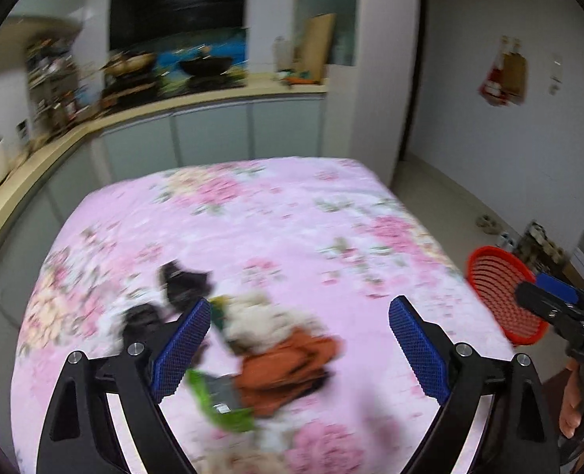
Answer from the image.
The depth of the point at (434, 291) is 25.7 centimeters.
The depth of the point at (129, 266) is 27.6 centimeters.
The depth of the point at (155, 123) is 87.2 centimeters.
The depth of the point at (99, 154) is 82.5 centimeters.
The depth of the point at (408, 421) is 15.0 centimeters.
